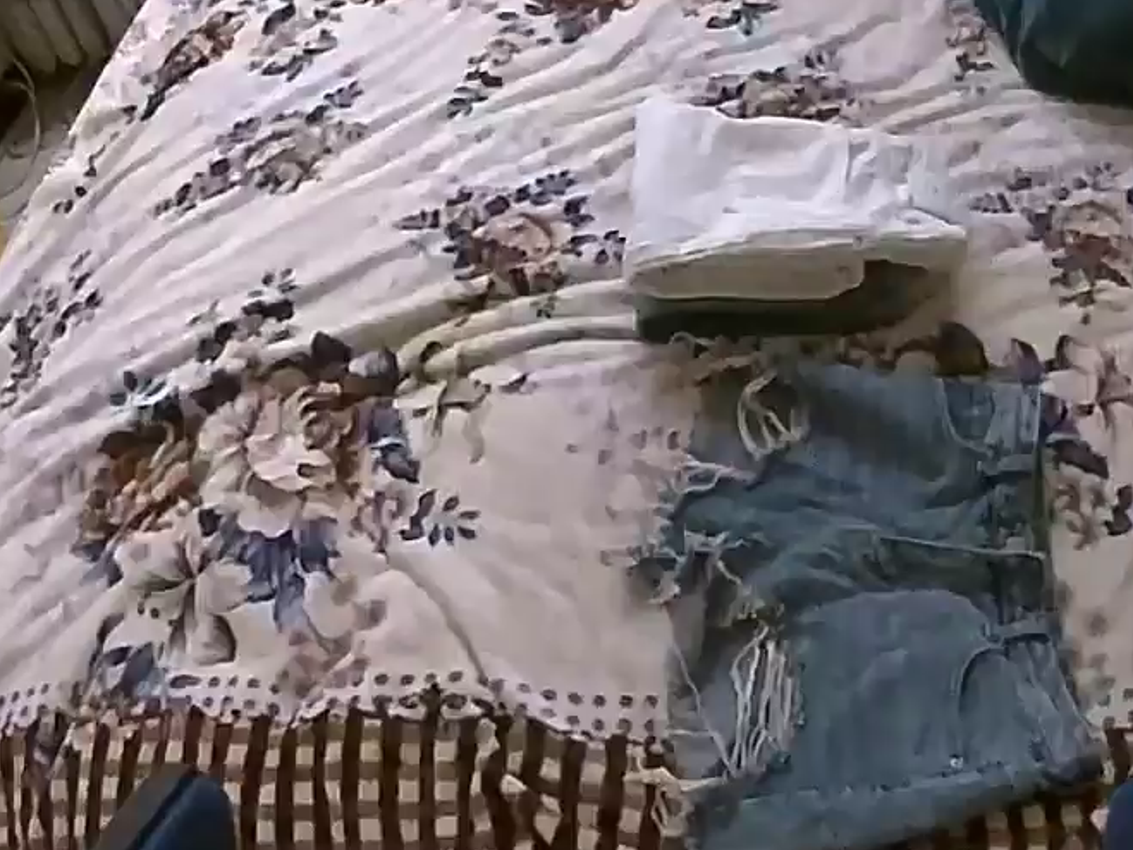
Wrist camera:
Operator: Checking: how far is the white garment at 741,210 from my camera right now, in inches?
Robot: 36.8 inches
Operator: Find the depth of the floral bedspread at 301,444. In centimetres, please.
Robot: 94.3 centimetres
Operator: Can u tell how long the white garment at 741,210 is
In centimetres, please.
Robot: 30.5 centimetres
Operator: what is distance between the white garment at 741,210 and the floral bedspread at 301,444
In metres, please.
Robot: 0.458 metres
